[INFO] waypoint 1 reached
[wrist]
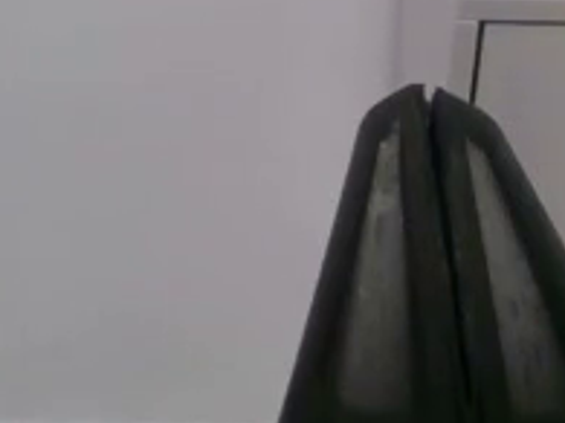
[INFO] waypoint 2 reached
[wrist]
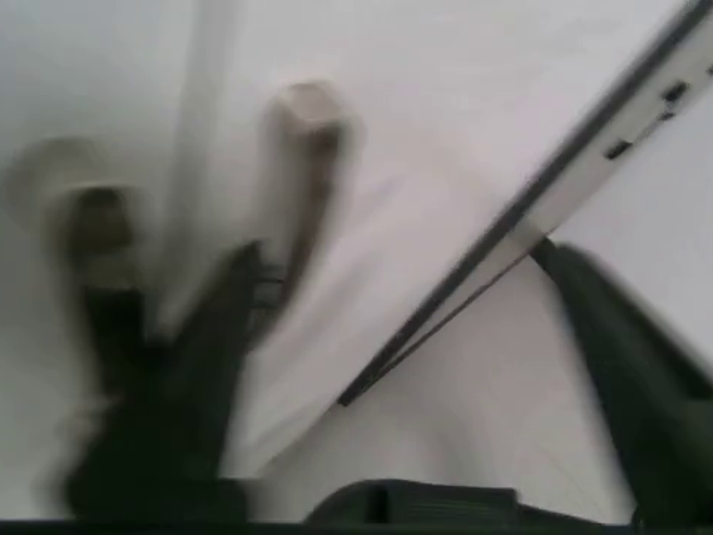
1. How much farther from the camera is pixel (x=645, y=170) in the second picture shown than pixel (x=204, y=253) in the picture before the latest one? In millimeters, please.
370 millimetres.
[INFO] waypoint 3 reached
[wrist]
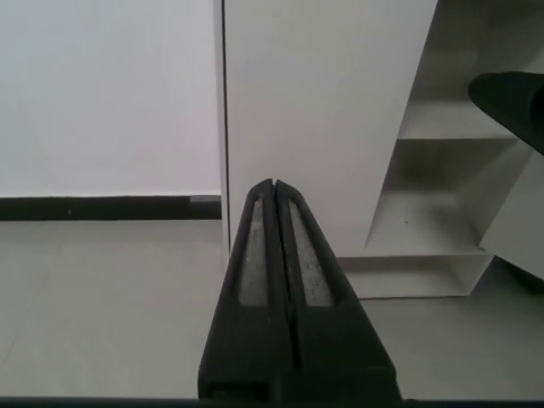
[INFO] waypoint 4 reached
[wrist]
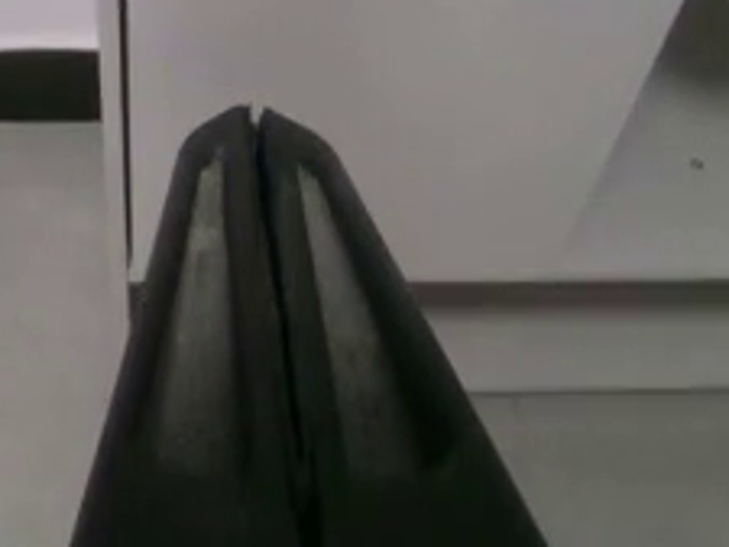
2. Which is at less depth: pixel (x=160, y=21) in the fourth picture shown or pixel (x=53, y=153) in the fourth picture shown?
Pixel (x=160, y=21) in the fourth picture shown.
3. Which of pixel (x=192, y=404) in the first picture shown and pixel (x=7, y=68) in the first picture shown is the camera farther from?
Pixel (x=192, y=404) in the first picture shown.
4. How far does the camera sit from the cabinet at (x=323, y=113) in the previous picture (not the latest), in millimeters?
437 millimetres.
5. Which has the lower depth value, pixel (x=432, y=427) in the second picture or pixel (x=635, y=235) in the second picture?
Pixel (x=432, y=427) in the second picture.
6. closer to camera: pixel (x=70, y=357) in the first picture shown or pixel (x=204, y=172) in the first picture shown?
Pixel (x=204, y=172) in the first picture shown.
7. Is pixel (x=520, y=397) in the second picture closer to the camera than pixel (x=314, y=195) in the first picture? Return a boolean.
False
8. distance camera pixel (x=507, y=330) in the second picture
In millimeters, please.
1142 millimetres.
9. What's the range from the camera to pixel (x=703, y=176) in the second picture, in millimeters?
1016 millimetres.
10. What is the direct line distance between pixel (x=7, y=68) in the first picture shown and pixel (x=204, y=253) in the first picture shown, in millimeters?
200 millimetres.
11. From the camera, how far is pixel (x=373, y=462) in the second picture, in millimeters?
809 millimetres.
